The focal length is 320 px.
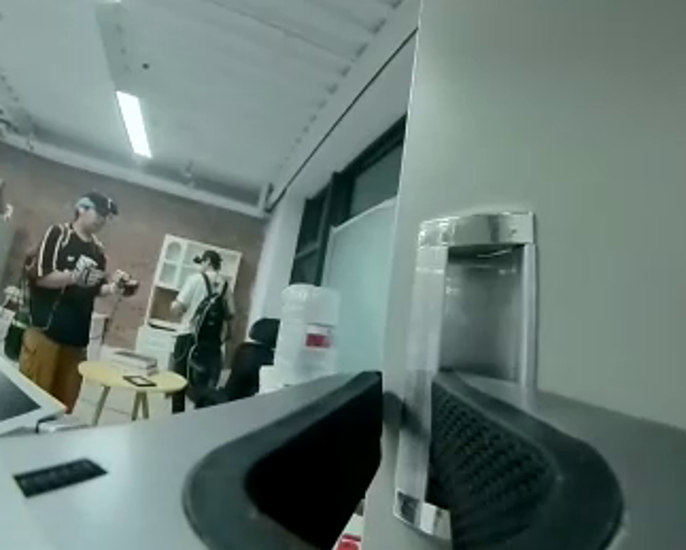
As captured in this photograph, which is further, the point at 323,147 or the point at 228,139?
the point at 228,139

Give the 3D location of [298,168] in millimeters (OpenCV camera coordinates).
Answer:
(-486, -1082, 3210)

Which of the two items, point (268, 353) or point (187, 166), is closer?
point (268, 353)

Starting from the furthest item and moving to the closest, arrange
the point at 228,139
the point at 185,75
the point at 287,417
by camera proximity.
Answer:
1. the point at 228,139
2. the point at 185,75
3. the point at 287,417

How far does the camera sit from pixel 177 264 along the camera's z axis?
4.116 metres

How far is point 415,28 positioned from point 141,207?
409.2 cm

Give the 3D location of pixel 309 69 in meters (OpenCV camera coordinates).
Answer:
(-0.304, -1.494, 2.068)

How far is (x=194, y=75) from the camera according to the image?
2281 mm

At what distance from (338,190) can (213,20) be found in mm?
1830

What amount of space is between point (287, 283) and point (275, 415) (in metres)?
3.748

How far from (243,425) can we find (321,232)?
3057 millimetres

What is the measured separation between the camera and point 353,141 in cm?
252.0

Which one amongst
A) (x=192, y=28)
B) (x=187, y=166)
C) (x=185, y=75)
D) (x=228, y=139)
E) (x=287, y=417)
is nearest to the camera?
(x=287, y=417)

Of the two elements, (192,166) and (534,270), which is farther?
(192,166)

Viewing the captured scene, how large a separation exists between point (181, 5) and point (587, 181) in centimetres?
255.3

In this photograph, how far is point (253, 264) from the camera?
4.412 meters

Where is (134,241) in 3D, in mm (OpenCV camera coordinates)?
(-2742, -354, 3970)

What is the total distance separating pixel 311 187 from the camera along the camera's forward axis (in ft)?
11.831

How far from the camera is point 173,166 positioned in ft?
13.430

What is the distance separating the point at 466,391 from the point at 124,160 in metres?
4.944

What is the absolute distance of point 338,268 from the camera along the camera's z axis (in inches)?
108.50

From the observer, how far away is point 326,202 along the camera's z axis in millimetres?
3152

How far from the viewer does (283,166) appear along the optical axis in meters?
3.671
